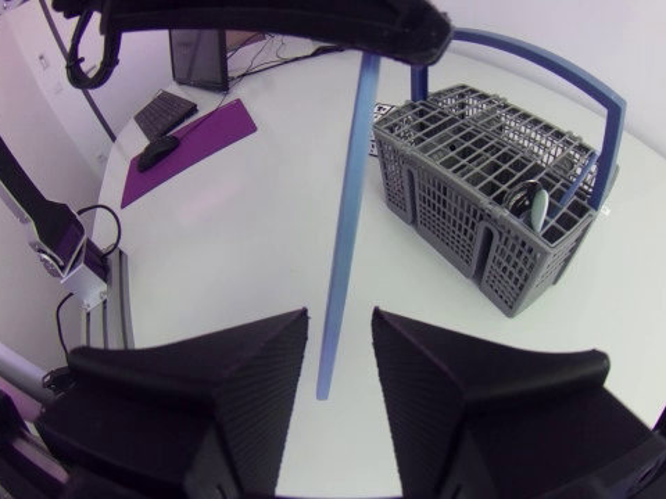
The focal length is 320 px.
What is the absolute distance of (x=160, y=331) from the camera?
358 mm

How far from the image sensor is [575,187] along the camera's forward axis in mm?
181

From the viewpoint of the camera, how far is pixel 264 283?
0.366m

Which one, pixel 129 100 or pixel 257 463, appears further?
pixel 129 100

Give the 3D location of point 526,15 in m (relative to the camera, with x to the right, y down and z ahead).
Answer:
(0.399, -0.480, 0.424)

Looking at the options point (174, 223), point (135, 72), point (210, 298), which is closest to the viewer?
point (210, 298)

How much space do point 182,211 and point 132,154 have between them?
457 mm

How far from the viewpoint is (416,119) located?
291mm

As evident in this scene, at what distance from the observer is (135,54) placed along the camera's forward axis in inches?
70.29

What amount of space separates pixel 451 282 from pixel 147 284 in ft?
1.360

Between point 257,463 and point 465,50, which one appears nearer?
point 257,463

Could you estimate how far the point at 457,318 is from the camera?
0.933 feet

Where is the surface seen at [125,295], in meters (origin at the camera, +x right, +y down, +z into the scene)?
(-0.313, 0.074, 0.400)

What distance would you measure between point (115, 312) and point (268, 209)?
0.266m

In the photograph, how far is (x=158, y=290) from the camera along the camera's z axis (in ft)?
1.320

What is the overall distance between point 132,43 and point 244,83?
1938 mm

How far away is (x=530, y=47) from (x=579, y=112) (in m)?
0.442

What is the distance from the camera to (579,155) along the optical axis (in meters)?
0.217

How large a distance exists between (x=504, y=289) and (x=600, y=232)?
18.6 cm

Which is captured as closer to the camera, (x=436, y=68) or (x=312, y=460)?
(x=312, y=460)

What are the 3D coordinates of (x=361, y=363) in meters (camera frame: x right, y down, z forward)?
(0.026, 0.108, 0.282)

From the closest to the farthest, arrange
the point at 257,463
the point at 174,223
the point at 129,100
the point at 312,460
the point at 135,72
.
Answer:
the point at 257,463 → the point at 312,460 → the point at 174,223 → the point at 135,72 → the point at 129,100

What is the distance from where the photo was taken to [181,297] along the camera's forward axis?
38.4 cm
